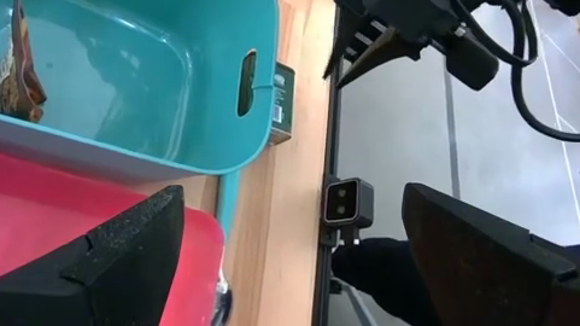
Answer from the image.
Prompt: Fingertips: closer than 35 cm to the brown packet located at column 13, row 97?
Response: Yes.

